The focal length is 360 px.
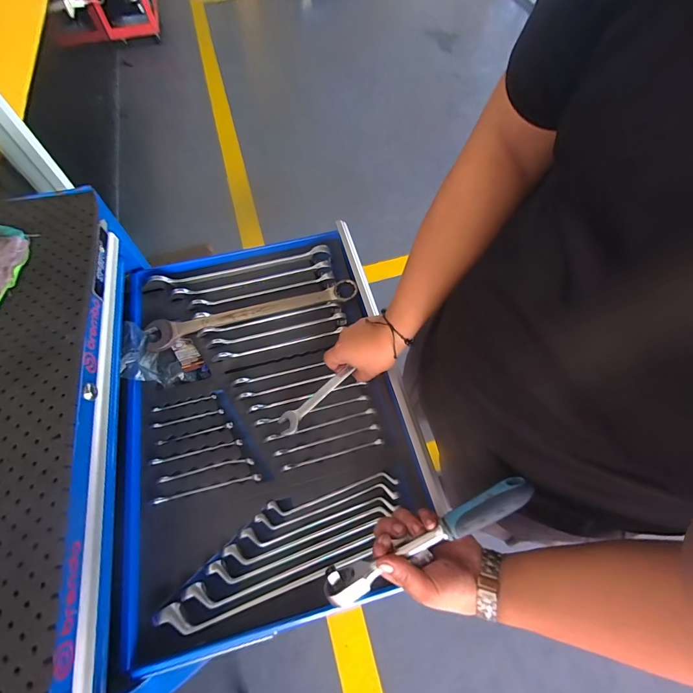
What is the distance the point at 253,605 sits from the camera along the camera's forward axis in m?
0.43

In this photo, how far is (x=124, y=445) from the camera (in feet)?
1.79

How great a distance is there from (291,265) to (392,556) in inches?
20.16

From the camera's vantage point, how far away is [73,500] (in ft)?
1.16

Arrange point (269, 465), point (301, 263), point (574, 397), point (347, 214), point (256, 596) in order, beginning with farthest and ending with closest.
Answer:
point (347, 214), point (301, 263), point (269, 465), point (256, 596), point (574, 397)

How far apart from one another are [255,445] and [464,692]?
3.483ft

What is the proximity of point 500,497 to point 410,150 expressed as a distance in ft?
8.06

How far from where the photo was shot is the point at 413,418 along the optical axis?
1.796 ft

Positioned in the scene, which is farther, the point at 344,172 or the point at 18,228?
the point at 344,172

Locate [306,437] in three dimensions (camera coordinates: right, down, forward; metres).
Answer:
(-0.059, 0.135, 0.533)

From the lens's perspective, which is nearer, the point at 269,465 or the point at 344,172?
the point at 269,465

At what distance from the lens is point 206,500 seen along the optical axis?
49.4 centimetres

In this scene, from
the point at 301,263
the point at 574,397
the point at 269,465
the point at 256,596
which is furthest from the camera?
the point at 301,263

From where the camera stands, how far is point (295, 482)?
0.50 meters

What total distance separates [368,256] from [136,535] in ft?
6.27

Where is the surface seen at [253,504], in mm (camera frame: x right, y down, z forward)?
(-128, 216, 494)

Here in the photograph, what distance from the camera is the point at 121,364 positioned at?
1.826 ft

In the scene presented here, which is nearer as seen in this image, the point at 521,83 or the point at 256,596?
the point at 521,83

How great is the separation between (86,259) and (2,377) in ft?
0.59

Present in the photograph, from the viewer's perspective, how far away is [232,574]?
1.480 feet

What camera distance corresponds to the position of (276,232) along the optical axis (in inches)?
86.42

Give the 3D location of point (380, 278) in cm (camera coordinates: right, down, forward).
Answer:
(15.7, -31.6, 166.5)

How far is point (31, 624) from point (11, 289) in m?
0.39
